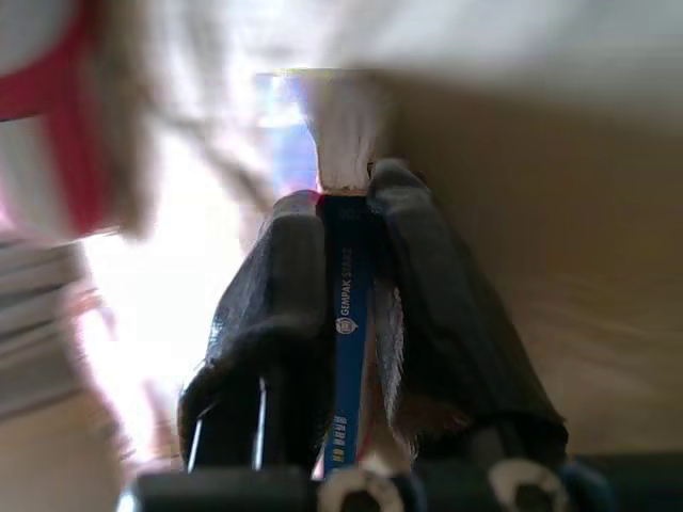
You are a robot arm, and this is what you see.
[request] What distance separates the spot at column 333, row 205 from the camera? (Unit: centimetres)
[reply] approximately 8 cm
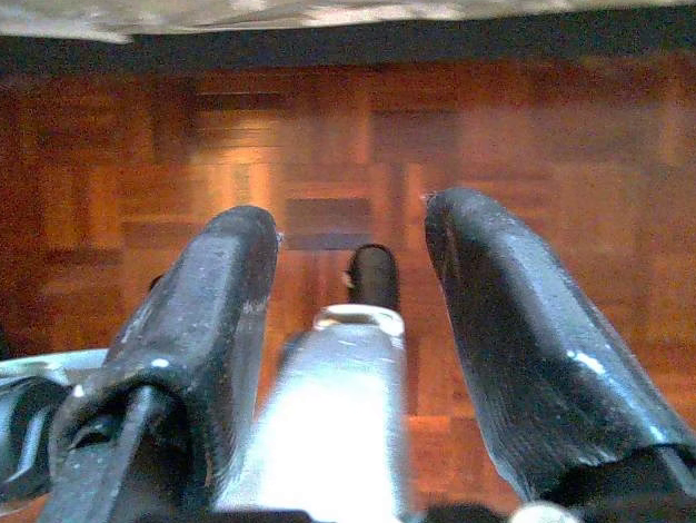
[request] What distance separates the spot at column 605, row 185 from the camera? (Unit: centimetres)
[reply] approximately 66 cm
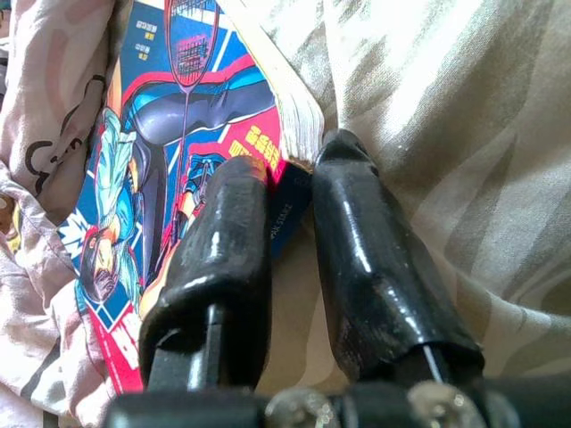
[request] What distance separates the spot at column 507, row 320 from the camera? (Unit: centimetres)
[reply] approximately 9 cm
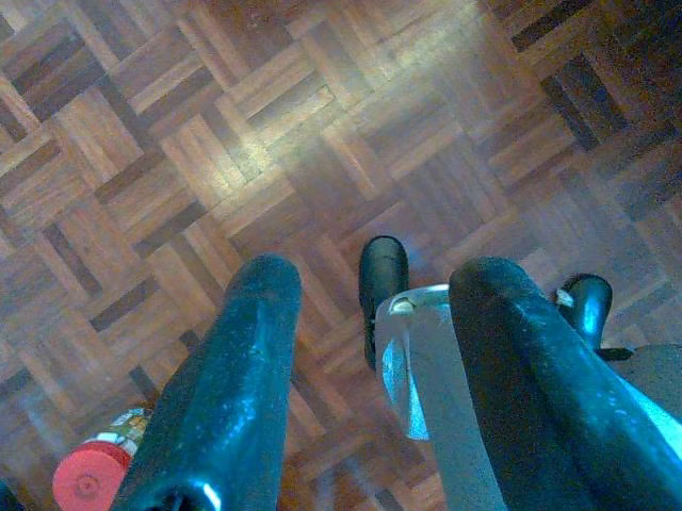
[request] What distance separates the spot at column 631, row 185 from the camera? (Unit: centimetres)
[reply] approximately 64 cm
